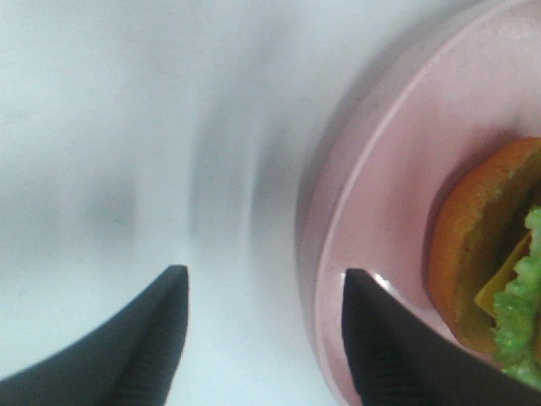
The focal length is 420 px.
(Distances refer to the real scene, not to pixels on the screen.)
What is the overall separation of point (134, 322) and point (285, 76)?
0.094 meters

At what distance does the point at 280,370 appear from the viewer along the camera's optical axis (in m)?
0.185

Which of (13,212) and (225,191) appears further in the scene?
(225,191)

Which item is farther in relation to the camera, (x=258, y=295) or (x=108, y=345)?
(x=258, y=295)

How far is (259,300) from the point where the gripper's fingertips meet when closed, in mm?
51

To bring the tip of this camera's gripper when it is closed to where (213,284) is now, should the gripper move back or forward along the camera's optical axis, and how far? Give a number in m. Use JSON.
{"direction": "forward", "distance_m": 0.037}

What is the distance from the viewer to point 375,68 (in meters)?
0.159

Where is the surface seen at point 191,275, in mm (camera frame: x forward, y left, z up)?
(152, 29, -32)

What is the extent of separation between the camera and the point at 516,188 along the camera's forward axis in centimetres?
17.0

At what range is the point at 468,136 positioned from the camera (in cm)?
18.1

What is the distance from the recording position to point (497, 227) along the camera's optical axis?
6.82 inches

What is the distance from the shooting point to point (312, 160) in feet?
0.524

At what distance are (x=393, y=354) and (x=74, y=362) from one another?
0.207ft

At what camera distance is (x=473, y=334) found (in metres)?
0.179

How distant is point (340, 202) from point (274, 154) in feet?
0.107

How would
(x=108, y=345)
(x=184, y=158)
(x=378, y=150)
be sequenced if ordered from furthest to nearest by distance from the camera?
1. (x=378, y=150)
2. (x=184, y=158)
3. (x=108, y=345)

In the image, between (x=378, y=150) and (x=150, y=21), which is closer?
(x=150, y=21)

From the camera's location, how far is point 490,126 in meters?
0.186

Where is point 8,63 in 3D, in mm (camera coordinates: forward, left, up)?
(109, 67, 32)

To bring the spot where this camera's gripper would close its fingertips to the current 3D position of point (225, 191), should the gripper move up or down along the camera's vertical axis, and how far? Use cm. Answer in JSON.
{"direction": "up", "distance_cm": 3.0}

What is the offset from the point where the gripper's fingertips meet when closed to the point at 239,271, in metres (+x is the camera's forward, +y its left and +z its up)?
(0.040, 0.012, 0.000)

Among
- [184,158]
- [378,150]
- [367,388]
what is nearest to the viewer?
[367,388]

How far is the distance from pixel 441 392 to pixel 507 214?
0.403ft

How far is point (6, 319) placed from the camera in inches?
5.10

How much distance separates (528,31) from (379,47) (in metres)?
0.075

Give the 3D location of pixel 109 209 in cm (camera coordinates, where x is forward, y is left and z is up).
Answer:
(13.2, 5.0, -0.7)

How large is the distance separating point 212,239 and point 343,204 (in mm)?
52
